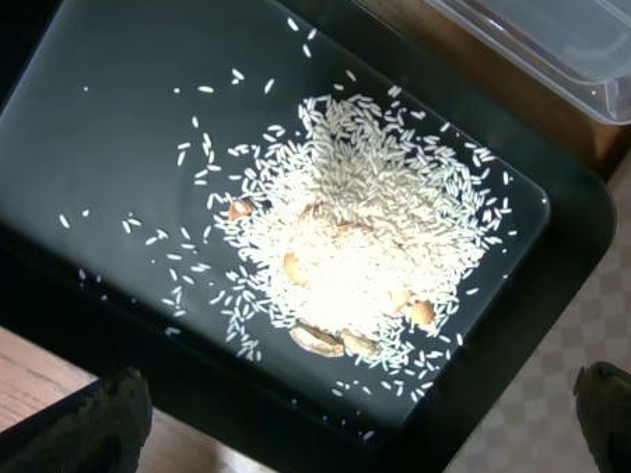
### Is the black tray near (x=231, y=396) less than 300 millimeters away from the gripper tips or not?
yes

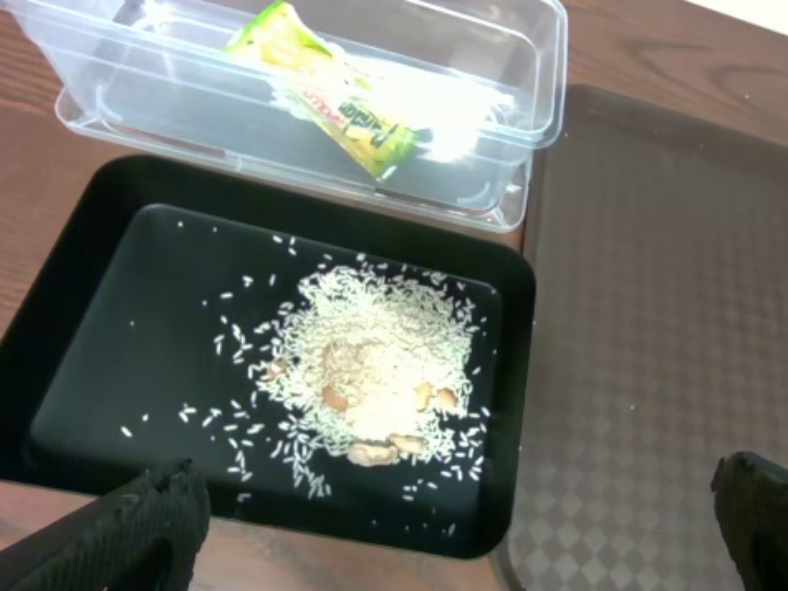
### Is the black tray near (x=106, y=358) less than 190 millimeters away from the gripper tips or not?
no

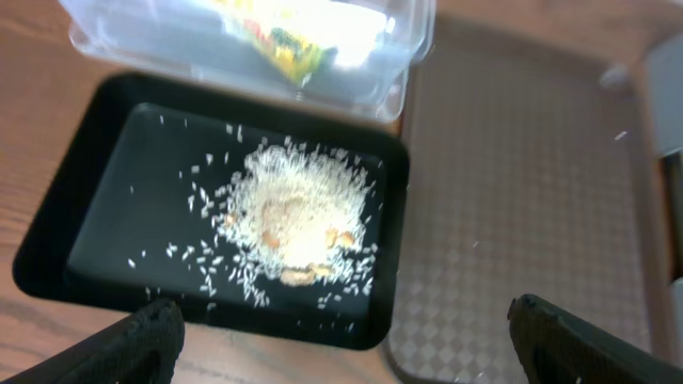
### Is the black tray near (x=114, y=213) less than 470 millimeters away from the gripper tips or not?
yes

